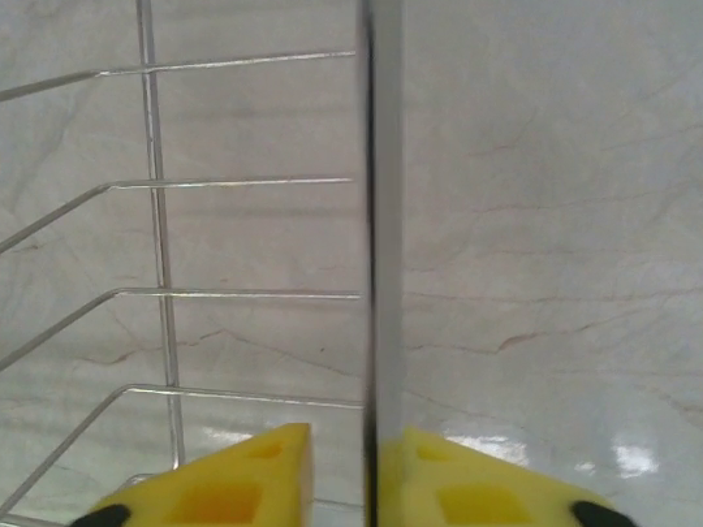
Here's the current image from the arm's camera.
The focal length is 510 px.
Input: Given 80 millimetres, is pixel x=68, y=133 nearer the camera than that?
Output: No.
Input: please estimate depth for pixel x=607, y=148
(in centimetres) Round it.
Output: 13 centimetres.
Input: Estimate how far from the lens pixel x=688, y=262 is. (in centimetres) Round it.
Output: 13 centimetres.
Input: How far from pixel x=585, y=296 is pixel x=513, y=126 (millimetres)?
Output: 51 millimetres.
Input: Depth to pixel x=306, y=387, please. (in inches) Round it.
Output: 7 inches.
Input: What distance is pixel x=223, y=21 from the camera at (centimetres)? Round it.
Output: 15 centimetres.
